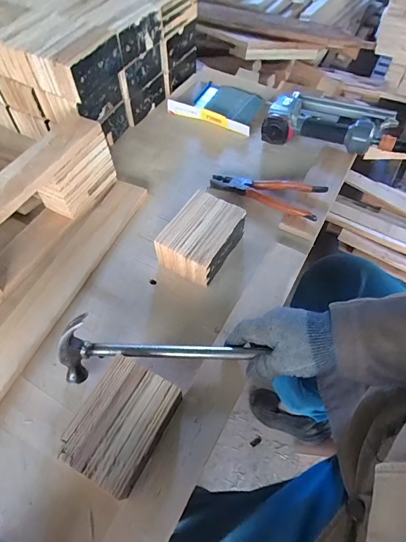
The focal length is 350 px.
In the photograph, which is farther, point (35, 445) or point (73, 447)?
point (35, 445)

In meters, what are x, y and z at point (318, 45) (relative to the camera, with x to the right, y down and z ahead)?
(0.371, -0.729, 1.142)

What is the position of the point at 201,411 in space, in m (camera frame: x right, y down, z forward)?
(-0.002, 0.167, 0.423)

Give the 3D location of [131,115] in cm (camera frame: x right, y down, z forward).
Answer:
(-14.3, -31.3, 71.2)

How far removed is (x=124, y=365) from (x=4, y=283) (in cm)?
25.5

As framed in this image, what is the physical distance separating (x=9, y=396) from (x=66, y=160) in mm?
331

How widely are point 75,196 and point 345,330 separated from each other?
436 millimetres

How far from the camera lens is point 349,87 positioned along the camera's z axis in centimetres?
145.5

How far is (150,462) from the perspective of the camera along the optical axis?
39.7 centimetres

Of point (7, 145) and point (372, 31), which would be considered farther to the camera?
point (372, 31)

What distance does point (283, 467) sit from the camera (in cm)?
91.8

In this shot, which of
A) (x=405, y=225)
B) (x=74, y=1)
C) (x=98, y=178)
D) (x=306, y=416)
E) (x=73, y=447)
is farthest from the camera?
(x=405, y=225)

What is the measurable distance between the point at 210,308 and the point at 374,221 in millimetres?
859

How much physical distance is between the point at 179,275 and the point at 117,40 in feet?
1.342

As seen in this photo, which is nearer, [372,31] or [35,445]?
[35,445]

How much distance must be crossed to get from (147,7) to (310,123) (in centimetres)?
35.5

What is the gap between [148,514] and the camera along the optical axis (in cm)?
37.4

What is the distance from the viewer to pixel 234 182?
618mm

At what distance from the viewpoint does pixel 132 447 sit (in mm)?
361

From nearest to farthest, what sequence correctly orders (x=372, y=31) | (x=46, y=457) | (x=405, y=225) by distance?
(x=46, y=457), (x=405, y=225), (x=372, y=31)

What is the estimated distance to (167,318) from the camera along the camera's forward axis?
51.3 centimetres

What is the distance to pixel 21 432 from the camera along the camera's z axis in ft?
1.393

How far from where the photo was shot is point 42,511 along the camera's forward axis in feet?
1.266
